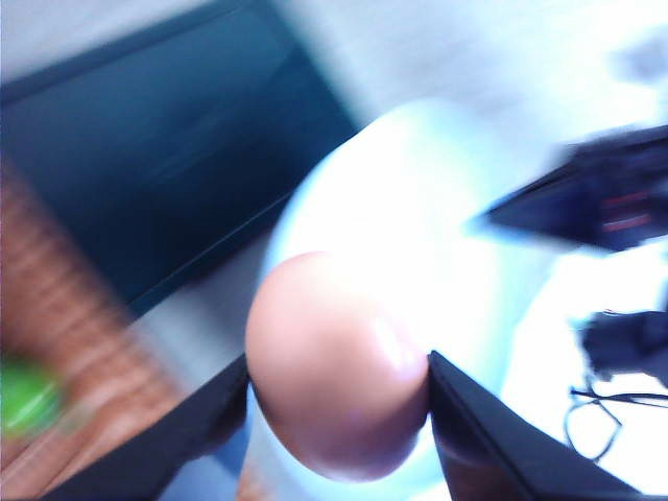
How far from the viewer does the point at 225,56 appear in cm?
37.9

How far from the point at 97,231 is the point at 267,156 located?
0.444 ft

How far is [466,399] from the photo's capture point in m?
0.098

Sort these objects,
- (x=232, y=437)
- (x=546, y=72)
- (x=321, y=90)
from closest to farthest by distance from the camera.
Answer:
(x=232, y=437), (x=321, y=90), (x=546, y=72)

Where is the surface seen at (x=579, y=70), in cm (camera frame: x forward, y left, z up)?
(62.7, -30.5, 23.6)

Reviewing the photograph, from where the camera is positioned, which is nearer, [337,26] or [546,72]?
[337,26]

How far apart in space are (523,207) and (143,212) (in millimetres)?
240

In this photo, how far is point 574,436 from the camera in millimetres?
453

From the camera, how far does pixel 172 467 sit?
75 mm

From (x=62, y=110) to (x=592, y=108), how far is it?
59.8 centimetres

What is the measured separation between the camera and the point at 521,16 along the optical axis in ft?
1.946

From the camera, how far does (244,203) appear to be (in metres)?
0.355

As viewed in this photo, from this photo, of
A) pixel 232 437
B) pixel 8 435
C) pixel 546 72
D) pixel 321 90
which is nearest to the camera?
pixel 232 437

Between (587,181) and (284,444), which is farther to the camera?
(587,181)

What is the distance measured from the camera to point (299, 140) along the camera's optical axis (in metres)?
0.392

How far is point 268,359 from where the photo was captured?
11.0 centimetres

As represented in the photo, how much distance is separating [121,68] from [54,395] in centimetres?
22.2

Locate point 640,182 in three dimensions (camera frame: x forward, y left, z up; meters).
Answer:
(0.242, -0.148, 0.034)

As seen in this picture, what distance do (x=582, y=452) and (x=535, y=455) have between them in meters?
0.451

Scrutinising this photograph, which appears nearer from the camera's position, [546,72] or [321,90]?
[321,90]

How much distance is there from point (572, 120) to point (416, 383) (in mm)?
580

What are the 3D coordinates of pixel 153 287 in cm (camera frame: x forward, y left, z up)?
(30.7, 12.5, -2.4)

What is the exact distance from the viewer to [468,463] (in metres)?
0.093
